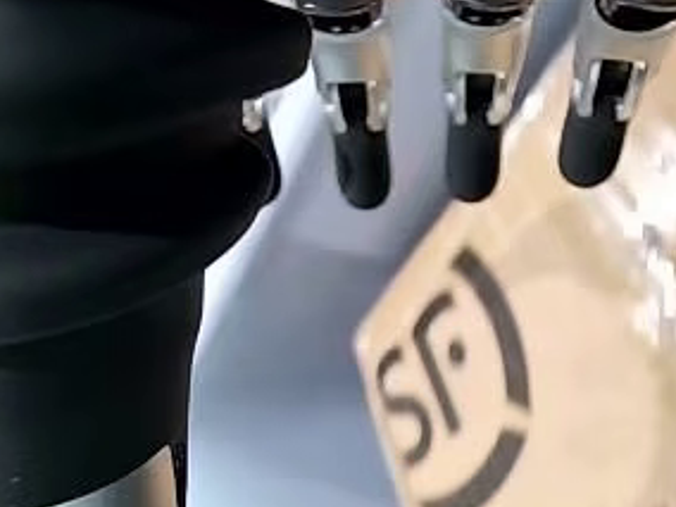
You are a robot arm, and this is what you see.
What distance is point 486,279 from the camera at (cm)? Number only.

23.4

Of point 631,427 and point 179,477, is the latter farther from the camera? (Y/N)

N.

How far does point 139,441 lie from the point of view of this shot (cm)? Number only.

7.3

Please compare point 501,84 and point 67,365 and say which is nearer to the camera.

point 67,365

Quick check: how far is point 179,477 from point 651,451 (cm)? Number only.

13.6

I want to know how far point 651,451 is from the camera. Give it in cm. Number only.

17.8

